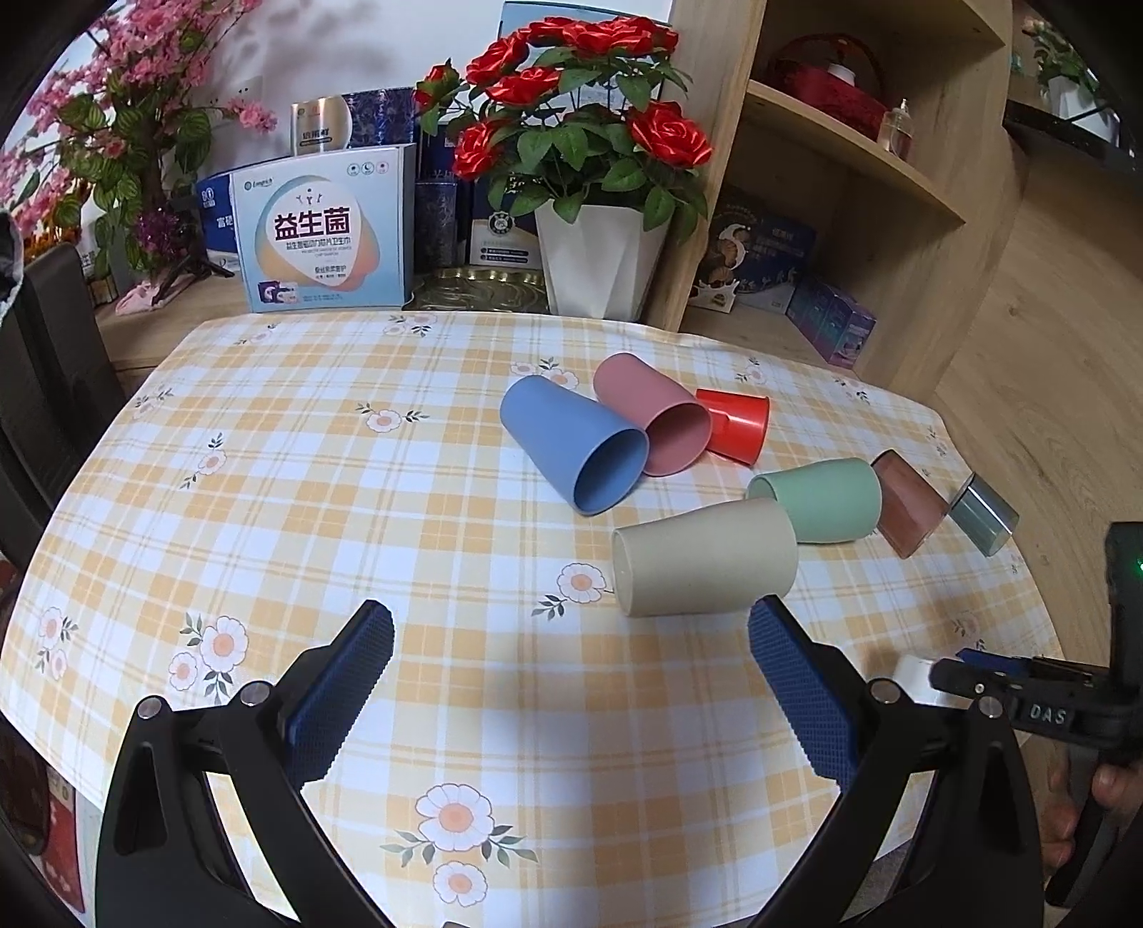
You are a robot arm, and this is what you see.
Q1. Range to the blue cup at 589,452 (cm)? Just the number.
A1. 27.3

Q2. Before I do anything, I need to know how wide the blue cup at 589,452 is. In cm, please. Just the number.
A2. 6.2

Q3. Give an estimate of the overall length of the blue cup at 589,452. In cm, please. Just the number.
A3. 12.1

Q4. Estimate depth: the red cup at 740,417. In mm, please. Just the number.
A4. 358

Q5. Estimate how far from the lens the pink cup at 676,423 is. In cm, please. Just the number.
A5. 37.0

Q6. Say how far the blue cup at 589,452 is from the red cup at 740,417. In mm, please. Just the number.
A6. 163

